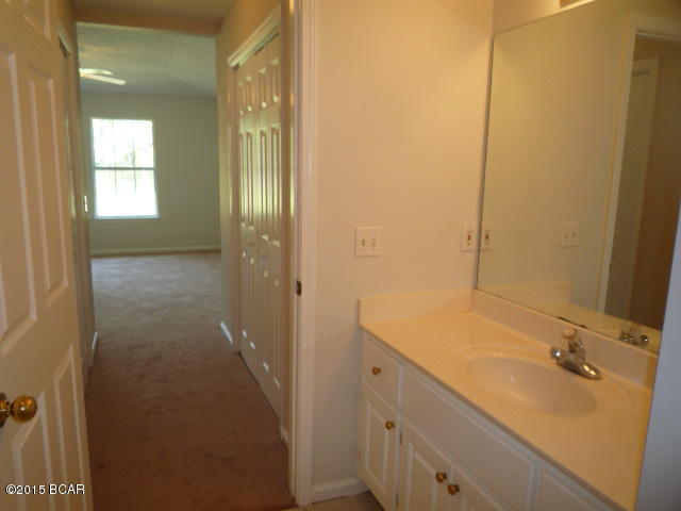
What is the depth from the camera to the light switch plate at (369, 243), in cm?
199.4
